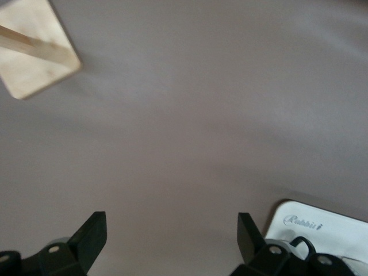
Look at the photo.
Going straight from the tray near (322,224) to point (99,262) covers 20.6 inches.
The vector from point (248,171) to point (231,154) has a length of 2.1 inches.
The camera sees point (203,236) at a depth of 20.1 inches.
